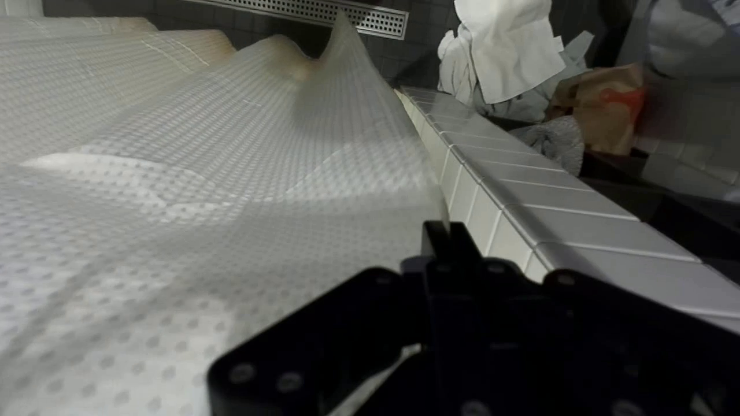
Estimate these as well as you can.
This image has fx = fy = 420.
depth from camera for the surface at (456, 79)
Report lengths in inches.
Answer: ~46.1 inches
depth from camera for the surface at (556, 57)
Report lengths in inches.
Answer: ~46.3 inches
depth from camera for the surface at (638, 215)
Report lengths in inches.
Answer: ~27.1 inches
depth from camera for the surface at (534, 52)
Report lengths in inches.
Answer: ~45.5 inches
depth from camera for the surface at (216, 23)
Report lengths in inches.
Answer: ~44.4 inches
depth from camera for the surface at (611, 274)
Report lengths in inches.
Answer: ~11.5 inches
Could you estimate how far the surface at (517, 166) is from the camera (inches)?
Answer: ~21.0 inches
